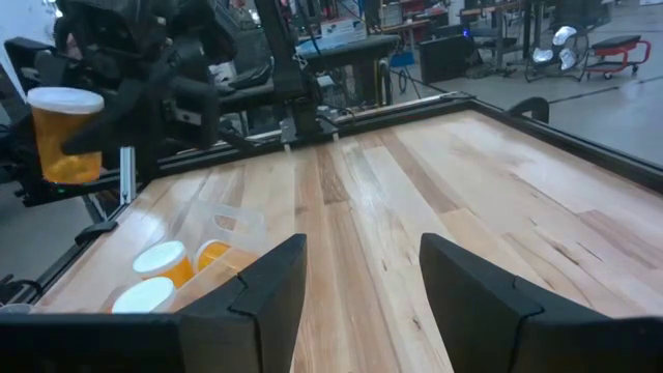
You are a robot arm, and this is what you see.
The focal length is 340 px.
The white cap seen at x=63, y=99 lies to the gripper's left.
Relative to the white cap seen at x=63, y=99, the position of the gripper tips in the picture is lower.
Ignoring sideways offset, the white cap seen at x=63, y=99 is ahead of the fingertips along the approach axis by 148 mm.
